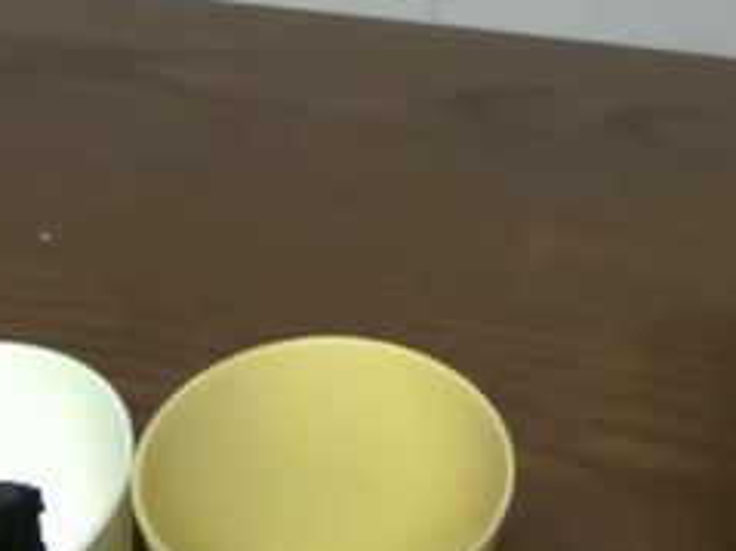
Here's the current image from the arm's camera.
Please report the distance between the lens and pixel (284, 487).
~26.5 cm
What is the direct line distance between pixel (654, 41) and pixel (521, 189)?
~18.1 cm
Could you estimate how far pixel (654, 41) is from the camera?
~57.7 cm
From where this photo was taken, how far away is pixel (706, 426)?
~34.2 cm
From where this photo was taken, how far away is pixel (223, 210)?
~44.3 cm
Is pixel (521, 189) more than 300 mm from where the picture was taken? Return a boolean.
True
